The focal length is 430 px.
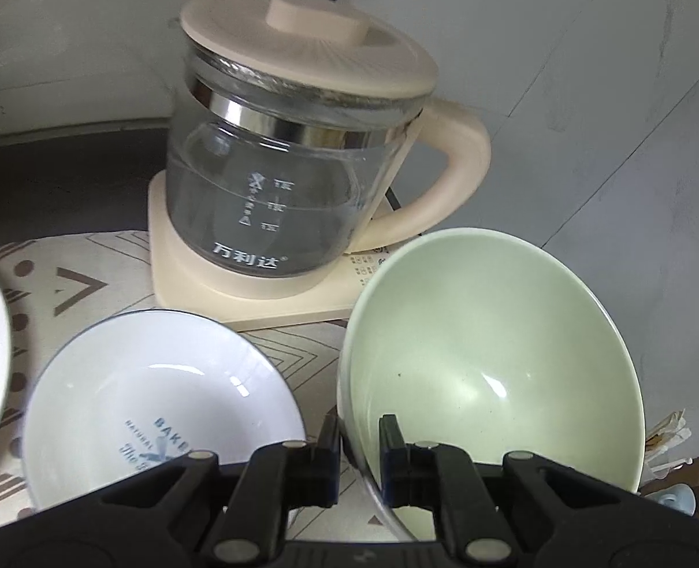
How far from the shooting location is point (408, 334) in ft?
0.672

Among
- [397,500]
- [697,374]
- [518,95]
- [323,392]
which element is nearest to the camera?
[397,500]

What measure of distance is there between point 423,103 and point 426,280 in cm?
9.9

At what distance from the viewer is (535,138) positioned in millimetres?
560

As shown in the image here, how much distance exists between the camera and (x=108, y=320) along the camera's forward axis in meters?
0.235

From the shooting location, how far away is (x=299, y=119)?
188 millimetres

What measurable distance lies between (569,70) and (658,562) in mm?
573

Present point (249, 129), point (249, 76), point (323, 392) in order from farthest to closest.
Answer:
point (323, 392) > point (249, 129) > point (249, 76)

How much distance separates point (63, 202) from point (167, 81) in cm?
13.3

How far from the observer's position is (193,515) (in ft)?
0.233

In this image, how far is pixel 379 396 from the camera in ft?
0.645

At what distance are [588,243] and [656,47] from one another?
453mm

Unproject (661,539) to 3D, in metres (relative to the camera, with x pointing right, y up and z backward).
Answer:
(0.052, -0.041, -0.047)

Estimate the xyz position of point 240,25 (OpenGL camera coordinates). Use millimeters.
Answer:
(-54, 129, -181)

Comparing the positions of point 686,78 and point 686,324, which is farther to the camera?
point 686,324

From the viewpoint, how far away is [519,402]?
0.213m

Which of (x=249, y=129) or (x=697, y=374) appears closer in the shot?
(x=249, y=129)

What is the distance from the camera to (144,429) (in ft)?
0.766

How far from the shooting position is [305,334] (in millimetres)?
316

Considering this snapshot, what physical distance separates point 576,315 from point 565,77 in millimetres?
430

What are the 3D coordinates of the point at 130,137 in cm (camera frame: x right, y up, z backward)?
(-19.0, 13.1, -32.5)

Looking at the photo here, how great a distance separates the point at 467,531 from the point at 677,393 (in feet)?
2.745
